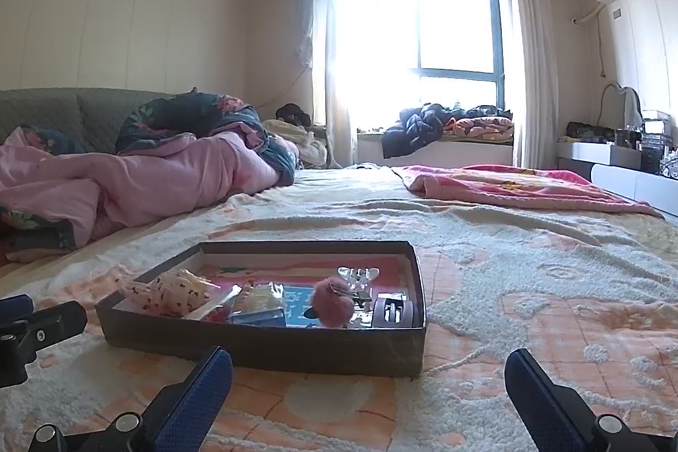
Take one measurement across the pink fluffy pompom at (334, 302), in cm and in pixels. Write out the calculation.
Physical span ≈ 2.7 cm
Edge pixels: (316, 311), (347, 296)
Apparent span = √((347 - 316)² + (311 - 296)²) = 34 px
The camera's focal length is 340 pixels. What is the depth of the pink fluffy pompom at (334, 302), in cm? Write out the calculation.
Distance from the camera = focal length · physical span / apparent span = 340 · 2.7 / 34 = 27.0 cm
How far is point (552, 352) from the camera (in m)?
0.244
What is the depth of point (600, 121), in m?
2.368
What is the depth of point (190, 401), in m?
0.077
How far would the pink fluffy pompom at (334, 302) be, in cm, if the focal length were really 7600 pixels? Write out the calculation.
Distance from the camera = focal length · physical span / apparent span = 7600 · 2.7 / 34 = 603.5 cm
